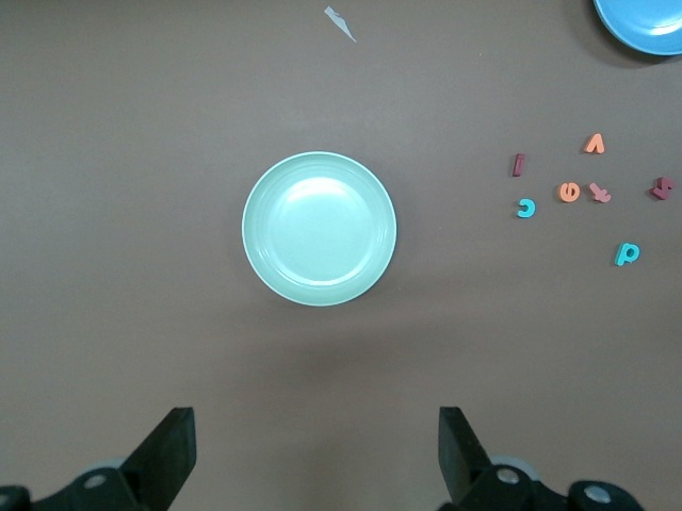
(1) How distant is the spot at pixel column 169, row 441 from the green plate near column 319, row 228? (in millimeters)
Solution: 431mm
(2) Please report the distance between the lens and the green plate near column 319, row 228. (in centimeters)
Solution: 54.7cm
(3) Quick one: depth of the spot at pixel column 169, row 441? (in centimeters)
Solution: 12.8cm
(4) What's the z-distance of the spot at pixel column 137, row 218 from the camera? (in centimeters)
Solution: 55.2cm
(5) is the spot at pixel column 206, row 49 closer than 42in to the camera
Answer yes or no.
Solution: yes
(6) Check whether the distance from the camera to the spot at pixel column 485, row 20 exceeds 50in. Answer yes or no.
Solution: no
